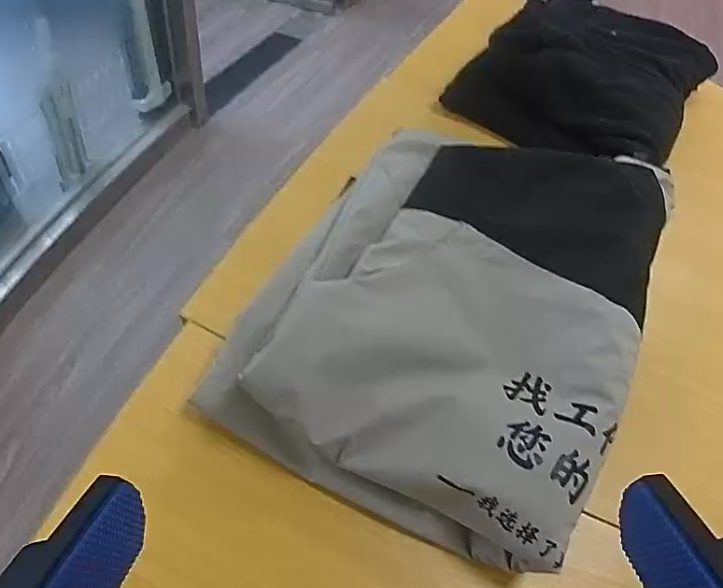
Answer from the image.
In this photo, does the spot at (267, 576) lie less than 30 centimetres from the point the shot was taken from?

no

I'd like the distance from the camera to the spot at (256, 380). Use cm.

36.5

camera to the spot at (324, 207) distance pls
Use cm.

56.4

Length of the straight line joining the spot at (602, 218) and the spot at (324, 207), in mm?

265

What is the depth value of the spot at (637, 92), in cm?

61.3

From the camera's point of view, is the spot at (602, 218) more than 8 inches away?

yes

